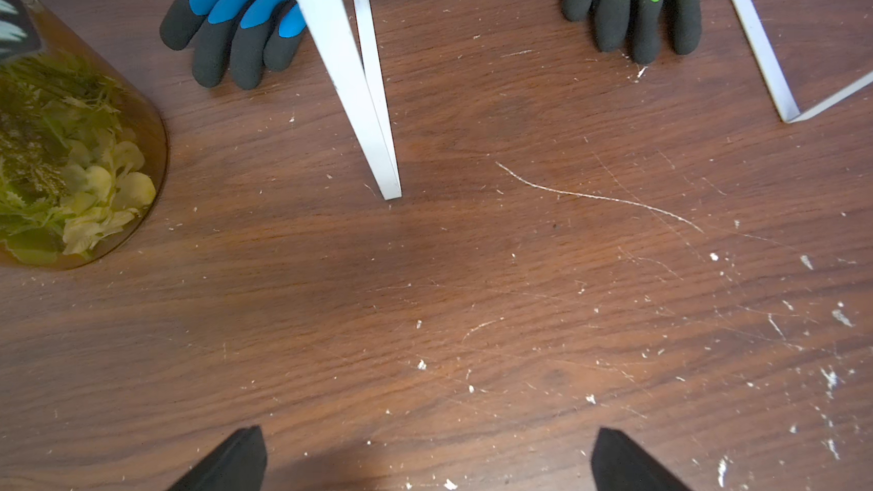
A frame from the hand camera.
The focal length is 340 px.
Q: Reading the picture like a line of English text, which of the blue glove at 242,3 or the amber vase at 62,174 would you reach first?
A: the amber vase
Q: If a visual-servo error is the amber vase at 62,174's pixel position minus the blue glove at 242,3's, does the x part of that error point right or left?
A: left
